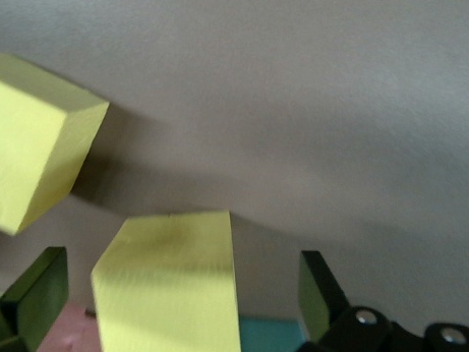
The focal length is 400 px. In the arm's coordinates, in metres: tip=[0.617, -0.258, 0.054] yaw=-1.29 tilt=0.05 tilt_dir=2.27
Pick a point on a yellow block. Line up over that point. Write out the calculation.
Yellow block: at (170, 290)
Spot straight below the gripper: (183, 270)
Error right in the image ≈ -0.006 m
Error up in the image ≈ -0.008 m
Image right, in the arm's axes = (cos(yaw), sin(yaw)) = (cos(-1.29), sin(-1.29)) = (0.277, -0.961)
Image up, in the arm's axes = (-sin(yaw), cos(yaw)) = (0.961, 0.277)
Move = error right × image right + error up × image up = -0.006 × (0.277, -0.961) + (-0.008) × (0.961, 0.277) = (-0.009, 0.004) m
New position = tip + move = (0.617, -0.258) + (-0.009, 0.004) = (0.608, -0.254) m
Length of the move = √((-0.009)² + 0.004²) = 0.010 m
Lined up already (within 0.02 m)? 0.010 < 0.02, so yes
